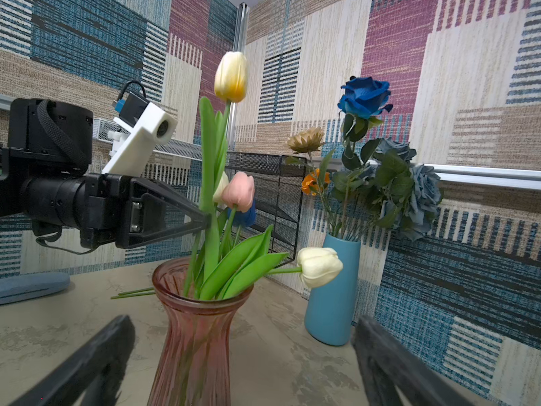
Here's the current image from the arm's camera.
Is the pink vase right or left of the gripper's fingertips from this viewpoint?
left
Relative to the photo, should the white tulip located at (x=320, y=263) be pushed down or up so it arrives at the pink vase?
down
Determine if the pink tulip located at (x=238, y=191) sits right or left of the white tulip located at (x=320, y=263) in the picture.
left
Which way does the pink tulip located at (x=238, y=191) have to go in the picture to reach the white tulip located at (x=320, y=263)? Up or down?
down
